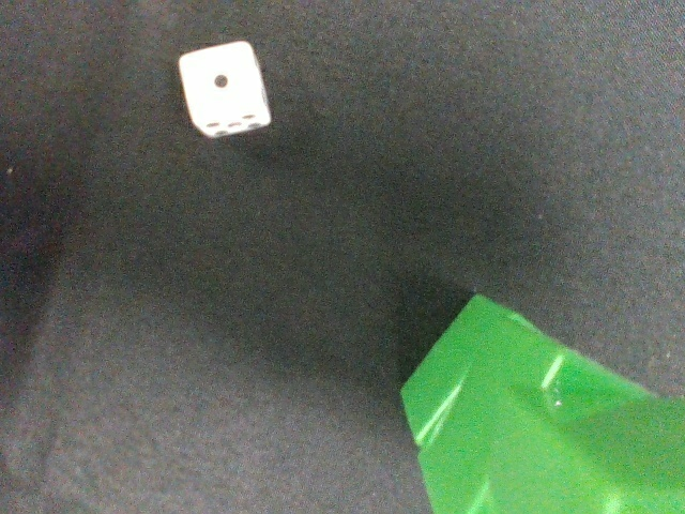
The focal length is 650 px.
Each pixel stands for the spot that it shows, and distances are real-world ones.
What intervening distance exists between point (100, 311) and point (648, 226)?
136 mm

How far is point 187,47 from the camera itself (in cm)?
16.3

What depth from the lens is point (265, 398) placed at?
0.162 m

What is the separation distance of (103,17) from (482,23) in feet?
0.308

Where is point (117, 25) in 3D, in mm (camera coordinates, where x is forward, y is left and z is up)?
(163, 56, 58)

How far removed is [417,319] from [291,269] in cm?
3.4

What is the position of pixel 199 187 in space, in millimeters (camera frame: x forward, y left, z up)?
(162, 36, 17)

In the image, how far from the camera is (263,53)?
162 millimetres

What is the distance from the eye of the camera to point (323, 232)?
0.162 metres

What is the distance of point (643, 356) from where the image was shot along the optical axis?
160 mm

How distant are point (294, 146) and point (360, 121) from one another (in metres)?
0.017

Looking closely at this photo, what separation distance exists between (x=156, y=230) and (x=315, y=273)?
0.134ft

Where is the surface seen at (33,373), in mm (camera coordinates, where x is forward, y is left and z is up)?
(163, 77, -29)

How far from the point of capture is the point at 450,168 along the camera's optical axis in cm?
16.1

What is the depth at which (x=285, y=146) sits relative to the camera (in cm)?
16.2

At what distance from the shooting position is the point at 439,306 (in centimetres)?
16.1

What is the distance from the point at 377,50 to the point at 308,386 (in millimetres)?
85

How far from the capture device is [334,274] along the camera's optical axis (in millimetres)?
162
